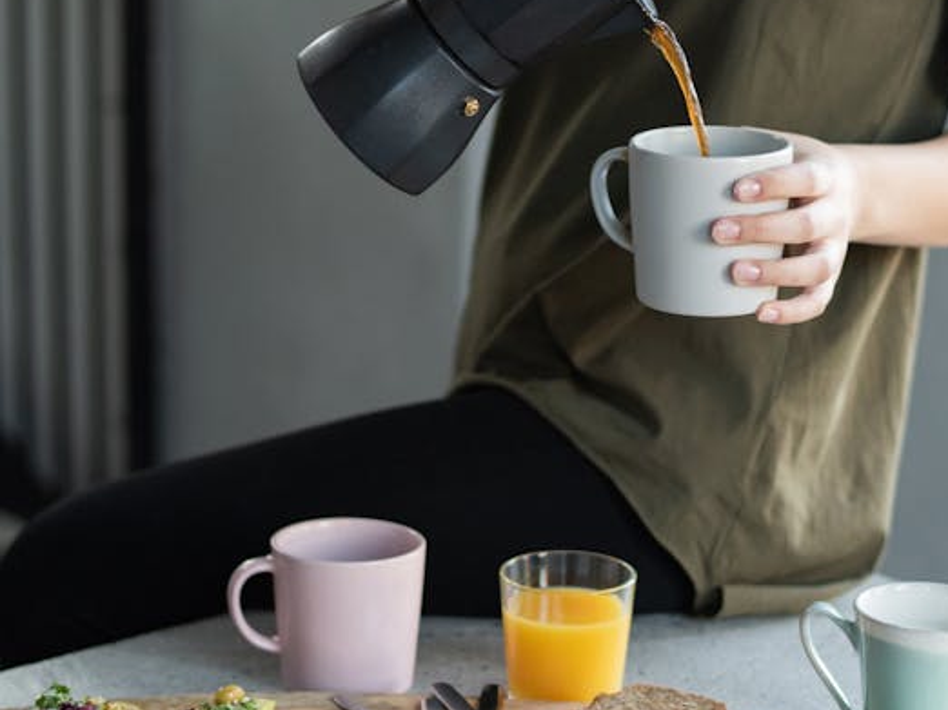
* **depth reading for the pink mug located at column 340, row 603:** 154 cm
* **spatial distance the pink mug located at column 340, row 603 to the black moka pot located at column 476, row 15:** 35 cm
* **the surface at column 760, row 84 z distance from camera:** 170 cm
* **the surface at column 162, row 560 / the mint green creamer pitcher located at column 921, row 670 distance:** 49 cm
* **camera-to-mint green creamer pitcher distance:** 147 cm
